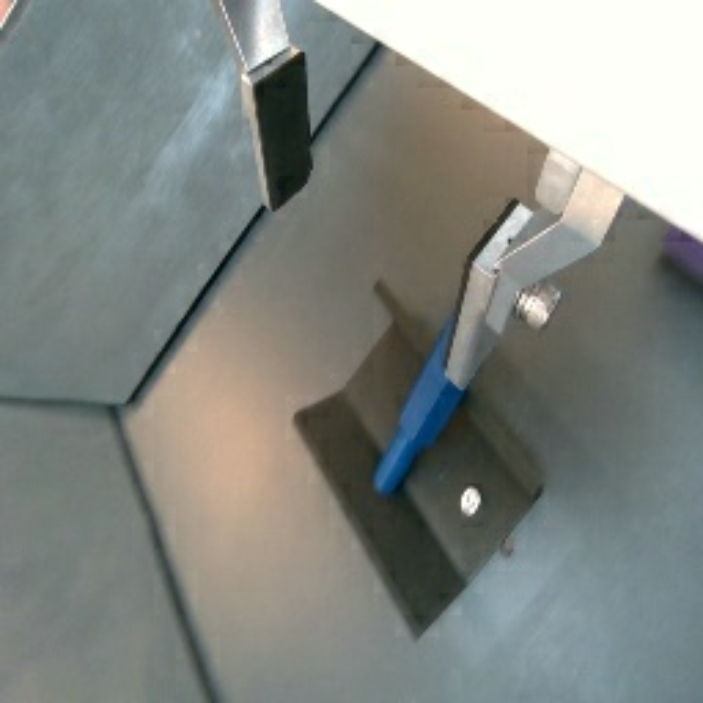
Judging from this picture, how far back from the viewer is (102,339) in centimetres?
36.9

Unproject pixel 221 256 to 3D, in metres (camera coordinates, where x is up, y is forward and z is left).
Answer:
(0.061, 0.366, 0.105)

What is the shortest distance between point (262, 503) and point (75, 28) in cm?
30.6

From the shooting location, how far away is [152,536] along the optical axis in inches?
13.39

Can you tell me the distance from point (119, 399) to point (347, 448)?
0.234 metres

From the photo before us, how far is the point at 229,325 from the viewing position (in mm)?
358

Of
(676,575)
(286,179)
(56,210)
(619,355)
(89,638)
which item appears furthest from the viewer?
(56,210)

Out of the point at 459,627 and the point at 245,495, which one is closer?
the point at 459,627

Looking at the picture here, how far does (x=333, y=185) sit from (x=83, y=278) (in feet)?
0.717

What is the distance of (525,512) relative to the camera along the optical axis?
0.233 m

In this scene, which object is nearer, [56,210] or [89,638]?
[89,638]

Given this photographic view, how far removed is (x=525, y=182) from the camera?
27.8 centimetres

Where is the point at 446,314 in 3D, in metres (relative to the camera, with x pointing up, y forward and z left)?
(0.018, 0.282, -0.067)

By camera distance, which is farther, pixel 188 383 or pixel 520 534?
pixel 188 383

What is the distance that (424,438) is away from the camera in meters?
0.220

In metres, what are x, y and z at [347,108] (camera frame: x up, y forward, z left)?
(0.151, 0.353, -0.003)

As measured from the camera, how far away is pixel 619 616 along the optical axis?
8.33 inches

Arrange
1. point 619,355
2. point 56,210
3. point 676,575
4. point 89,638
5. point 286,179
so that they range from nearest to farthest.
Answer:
point 286,179
point 676,575
point 619,355
point 89,638
point 56,210

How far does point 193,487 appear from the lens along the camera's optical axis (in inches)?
13.35

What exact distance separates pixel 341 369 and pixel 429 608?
0.132 meters

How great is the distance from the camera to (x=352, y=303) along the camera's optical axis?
31.3cm

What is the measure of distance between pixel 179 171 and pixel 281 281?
0.358 ft

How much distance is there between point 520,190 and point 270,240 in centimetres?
19.4
